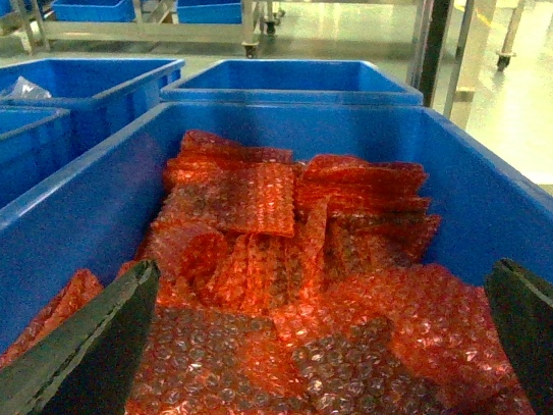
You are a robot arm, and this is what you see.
1. How far is the large blue bin at pixel x=55, y=220 displaced sideways from the gripper fingers?
Left: 16.3 cm.
